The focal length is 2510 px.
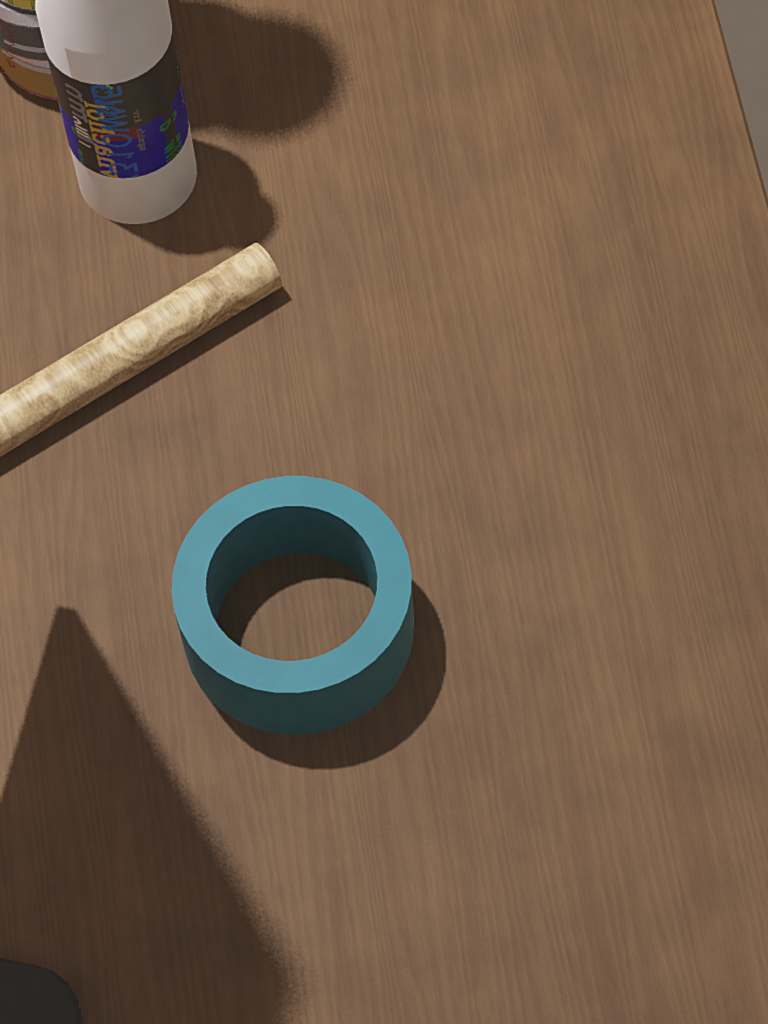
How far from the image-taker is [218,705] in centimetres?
113.3

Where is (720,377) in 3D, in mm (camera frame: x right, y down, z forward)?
(161, -64, 1204)

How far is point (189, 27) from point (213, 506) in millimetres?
311

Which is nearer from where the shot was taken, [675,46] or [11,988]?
[11,988]

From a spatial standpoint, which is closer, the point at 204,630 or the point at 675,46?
the point at 204,630

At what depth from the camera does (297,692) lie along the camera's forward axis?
1085 mm

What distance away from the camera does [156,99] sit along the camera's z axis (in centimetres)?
117.7

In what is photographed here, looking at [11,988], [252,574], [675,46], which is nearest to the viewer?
[11,988]

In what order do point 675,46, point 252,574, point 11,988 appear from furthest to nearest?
point 675,46 > point 252,574 > point 11,988

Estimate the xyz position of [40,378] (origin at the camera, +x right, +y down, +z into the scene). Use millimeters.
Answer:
(-162, -63, 1188)

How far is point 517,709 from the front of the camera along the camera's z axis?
1.129 m

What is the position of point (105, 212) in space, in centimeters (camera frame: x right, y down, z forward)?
(-13.9, -14.9, 125.3)

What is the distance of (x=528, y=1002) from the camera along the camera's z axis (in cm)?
106.8

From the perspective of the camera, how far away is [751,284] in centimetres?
122.7

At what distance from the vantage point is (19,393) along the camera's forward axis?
1184mm

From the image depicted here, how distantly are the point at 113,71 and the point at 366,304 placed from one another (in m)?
0.174

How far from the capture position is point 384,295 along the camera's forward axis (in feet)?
4.039

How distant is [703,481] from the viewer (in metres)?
1.179

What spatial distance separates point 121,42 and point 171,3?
195mm

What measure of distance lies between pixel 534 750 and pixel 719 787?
0.273 ft

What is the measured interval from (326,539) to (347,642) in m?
0.072

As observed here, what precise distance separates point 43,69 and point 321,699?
377 mm
